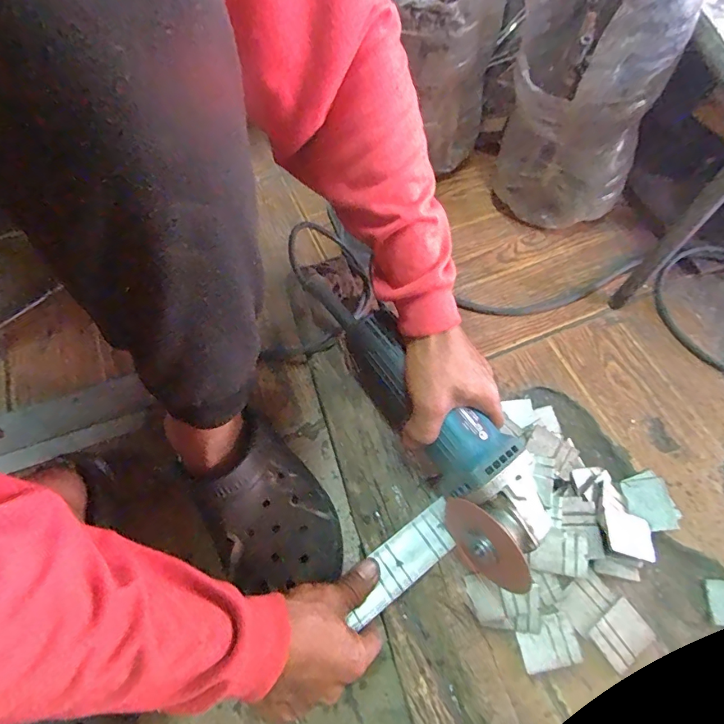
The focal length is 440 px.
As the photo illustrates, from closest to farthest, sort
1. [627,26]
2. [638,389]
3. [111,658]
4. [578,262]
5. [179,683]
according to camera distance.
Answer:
[111,658]
[179,683]
[627,26]
[638,389]
[578,262]

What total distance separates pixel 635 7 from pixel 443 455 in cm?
42.4

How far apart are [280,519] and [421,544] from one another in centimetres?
12.7

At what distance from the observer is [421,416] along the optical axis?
1.172 feet

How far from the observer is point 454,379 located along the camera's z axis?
0.357 m

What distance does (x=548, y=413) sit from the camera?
505 millimetres

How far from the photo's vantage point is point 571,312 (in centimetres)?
56.7

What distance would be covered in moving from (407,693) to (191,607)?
0.194 m

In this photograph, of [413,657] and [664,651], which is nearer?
[413,657]

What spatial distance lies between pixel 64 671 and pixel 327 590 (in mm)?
171

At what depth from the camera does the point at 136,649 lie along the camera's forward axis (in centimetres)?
22.4

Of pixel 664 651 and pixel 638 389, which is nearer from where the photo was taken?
pixel 664 651

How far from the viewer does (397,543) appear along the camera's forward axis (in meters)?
0.391

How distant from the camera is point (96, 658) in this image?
21.2cm

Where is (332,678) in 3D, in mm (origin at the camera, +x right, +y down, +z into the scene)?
(-20, 214, 300)

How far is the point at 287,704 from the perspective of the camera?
0.979ft

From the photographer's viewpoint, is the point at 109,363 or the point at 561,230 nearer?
the point at 109,363

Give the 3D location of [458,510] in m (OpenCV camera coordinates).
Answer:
(0.079, 0.121, 0.362)

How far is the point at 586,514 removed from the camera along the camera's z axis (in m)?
0.425

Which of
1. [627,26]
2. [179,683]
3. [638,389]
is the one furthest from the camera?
[638,389]

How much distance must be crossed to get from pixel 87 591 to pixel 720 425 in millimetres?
601

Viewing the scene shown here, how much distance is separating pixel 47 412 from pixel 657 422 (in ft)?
2.212

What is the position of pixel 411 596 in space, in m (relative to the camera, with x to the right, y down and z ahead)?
(0.042, 0.202, 0.381)
